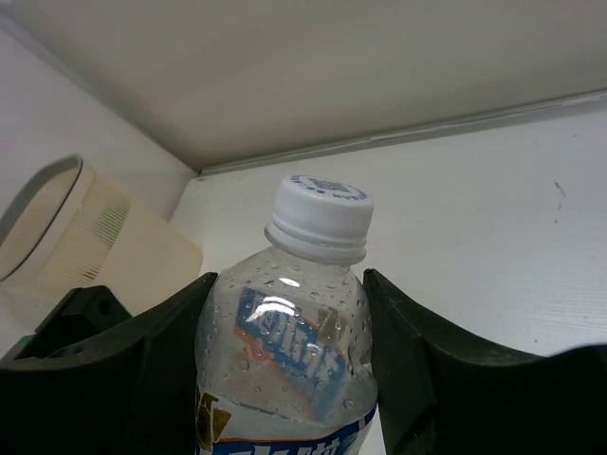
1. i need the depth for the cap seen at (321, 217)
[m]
roughly 0.115m
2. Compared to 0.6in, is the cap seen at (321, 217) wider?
yes
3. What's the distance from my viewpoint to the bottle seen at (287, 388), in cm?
roughly 10.2cm
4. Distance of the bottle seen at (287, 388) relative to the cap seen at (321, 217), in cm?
roughly 5.0cm
